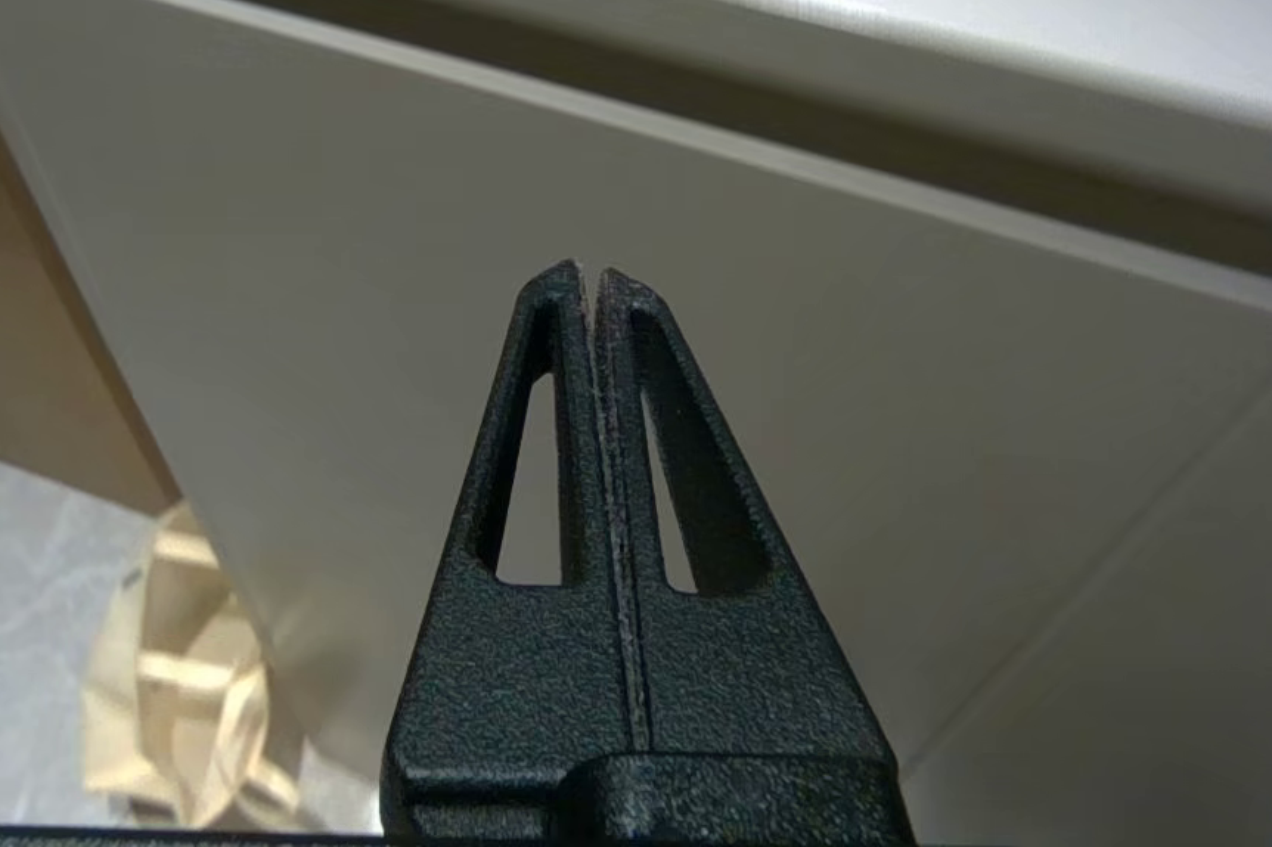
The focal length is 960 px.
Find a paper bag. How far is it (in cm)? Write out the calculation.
Location: (186, 683)
Edge pixels: (81, 747), (265, 660)
Apparent size = sqrt((265 - 81)^2 + (747 - 660)^2) = 204 px
True size: about 19.4 cm
Depth = focal length * true size / apparent size = 960 * 19.4 / 204 = 91.3 cm
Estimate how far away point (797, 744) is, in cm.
7.0
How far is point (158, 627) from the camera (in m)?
0.915
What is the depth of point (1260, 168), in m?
0.239
